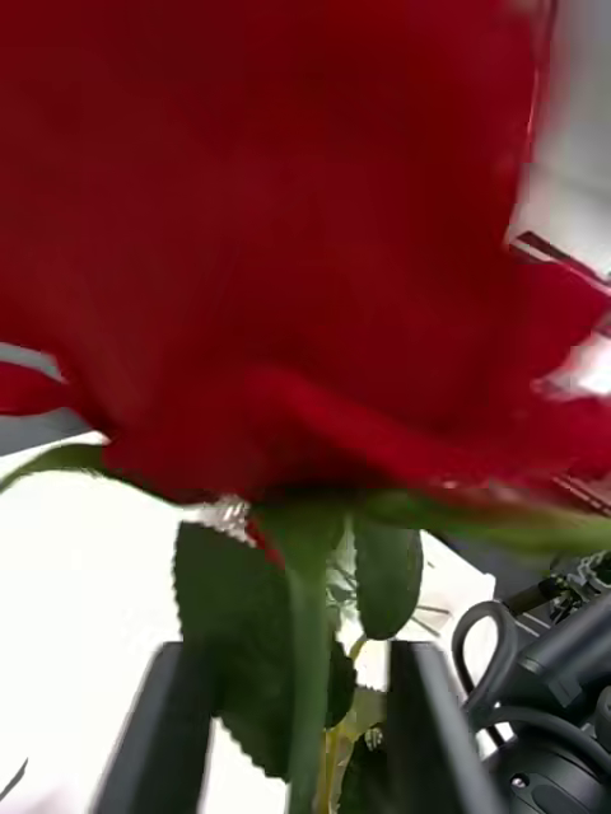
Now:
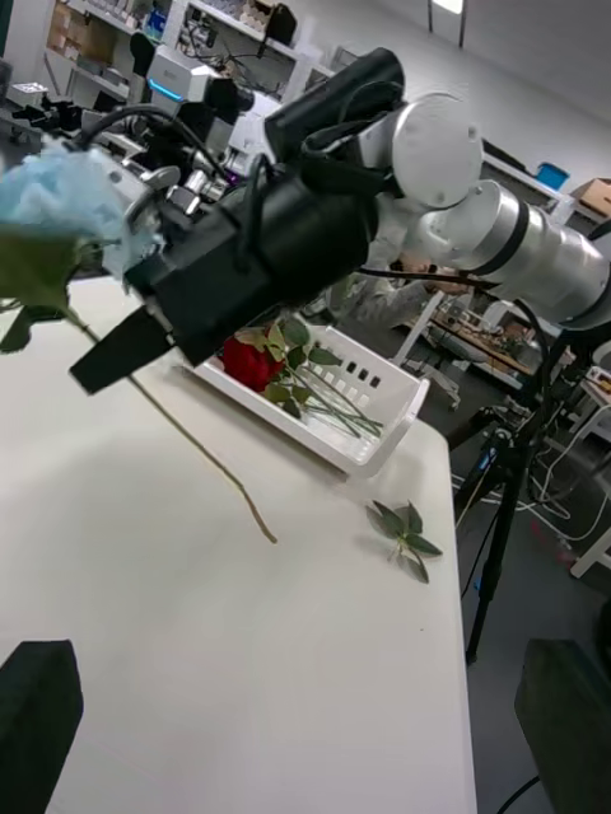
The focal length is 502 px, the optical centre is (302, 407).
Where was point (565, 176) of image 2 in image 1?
out of view
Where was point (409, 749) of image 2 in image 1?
out of view
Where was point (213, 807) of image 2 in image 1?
out of view
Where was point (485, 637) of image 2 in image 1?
out of view
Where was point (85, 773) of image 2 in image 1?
out of view
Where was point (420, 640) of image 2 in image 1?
out of view
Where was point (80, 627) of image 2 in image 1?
out of view
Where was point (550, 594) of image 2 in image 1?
out of view
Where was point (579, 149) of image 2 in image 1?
out of view
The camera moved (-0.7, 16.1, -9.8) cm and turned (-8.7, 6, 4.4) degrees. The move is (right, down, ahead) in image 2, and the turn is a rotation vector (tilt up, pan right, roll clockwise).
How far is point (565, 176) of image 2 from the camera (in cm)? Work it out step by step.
Match in image 1: out of view, so can't triangulate
Depth by eye: about 489.4 cm
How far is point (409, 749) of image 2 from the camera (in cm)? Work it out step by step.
Match in image 1: out of view, so can't triangulate
Depth by eye: about 38.3 cm
